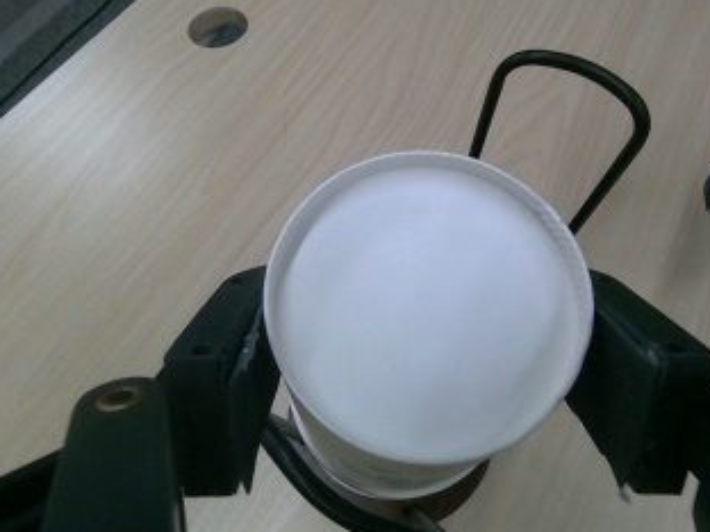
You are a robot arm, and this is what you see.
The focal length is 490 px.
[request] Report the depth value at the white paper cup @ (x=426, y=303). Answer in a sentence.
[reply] In camera coordinates, the white paper cup @ (x=426, y=303) has a depth of 0.080 m.
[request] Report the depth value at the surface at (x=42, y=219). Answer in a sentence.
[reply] In camera coordinates, the surface at (x=42, y=219) has a depth of 0.330 m.
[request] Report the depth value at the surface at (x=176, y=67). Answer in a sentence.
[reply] In camera coordinates, the surface at (x=176, y=67) has a depth of 0.386 m.
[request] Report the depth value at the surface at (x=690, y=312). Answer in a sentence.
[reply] In camera coordinates, the surface at (x=690, y=312) has a depth of 0.281 m.
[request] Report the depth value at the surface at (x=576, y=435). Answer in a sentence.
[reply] In camera coordinates, the surface at (x=576, y=435) has a depth of 0.255 m.
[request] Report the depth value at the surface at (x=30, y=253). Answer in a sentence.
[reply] In camera coordinates, the surface at (x=30, y=253) has a depth of 0.320 m.
